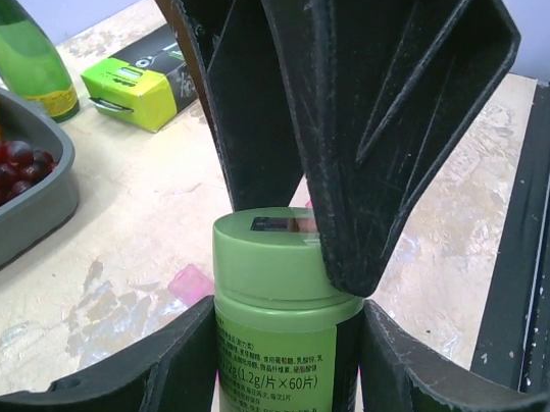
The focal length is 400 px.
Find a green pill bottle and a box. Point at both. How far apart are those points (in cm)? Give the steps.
Green pill bottle: pixel (288, 329), depth ≈ 10.9 cm
Box: pixel (143, 85), depth ≈ 45.9 cm
Gap across the image ≈ 28.0 cm
Depth gap = 45.9 − 10.9 = 35.0 cm
Distance = √(gap across the image² + depth gap²) = √(28.0² + 35.0²) = 44.8 cm
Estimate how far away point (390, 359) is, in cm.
8.9
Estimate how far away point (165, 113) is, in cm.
48.9
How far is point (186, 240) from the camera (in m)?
0.385
